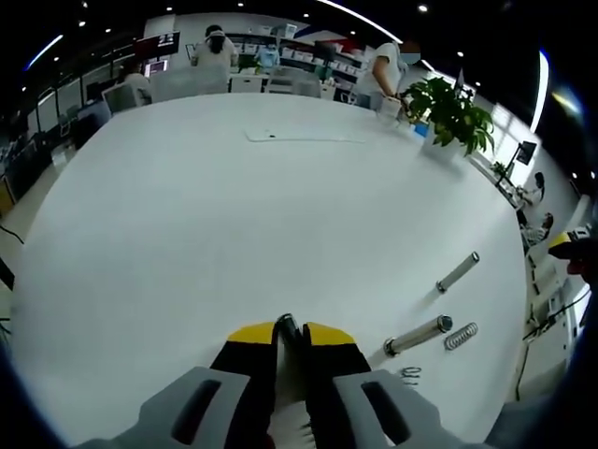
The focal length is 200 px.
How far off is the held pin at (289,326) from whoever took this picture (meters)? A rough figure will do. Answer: The depth is 0.12m.
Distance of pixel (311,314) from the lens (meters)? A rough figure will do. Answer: Roughly 0.13m from the viewpoint.
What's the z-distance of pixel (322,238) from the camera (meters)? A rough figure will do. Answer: The depth is 0.19m.
